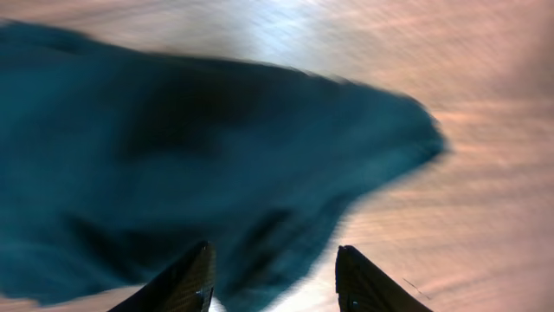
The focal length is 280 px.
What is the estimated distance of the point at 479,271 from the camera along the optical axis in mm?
268

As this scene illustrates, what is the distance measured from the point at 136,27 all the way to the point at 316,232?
0.187m

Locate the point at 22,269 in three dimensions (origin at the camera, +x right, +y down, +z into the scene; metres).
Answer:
(-0.174, 0.077, 0.190)

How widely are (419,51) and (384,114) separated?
0.049m

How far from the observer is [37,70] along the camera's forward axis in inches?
6.30

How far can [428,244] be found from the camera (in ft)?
0.814

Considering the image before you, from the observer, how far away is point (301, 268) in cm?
23.1

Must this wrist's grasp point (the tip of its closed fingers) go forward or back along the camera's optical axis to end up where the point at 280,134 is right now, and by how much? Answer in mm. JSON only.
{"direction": "forward", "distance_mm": 100}

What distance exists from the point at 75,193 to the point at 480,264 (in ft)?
1.134

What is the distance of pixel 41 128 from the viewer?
168 mm

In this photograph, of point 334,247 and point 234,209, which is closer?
point 234,209

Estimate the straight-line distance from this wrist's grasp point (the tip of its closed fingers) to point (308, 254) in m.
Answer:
0.143

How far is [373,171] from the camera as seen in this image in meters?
0.217

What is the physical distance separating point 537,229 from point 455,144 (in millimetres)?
138

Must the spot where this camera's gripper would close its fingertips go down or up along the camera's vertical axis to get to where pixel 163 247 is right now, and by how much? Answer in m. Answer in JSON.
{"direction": "down", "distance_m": 0.032}

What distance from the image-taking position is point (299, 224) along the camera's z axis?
219mm

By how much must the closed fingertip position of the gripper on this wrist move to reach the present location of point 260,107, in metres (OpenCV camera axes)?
(-0.010, -0.067, 0.092)

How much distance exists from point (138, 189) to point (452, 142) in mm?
237

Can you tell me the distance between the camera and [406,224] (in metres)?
0.237

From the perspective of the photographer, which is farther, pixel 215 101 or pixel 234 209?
pixel 234 209

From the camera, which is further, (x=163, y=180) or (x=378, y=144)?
(x=378, y=144)

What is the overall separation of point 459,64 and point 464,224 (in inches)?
5.46

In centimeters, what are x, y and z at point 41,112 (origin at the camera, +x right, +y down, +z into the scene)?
(-14.1, -2.6, 16.6)

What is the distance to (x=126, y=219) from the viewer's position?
19.2 centimetres

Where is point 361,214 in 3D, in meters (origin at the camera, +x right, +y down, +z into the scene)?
(0.067, 0.047, 0.227)
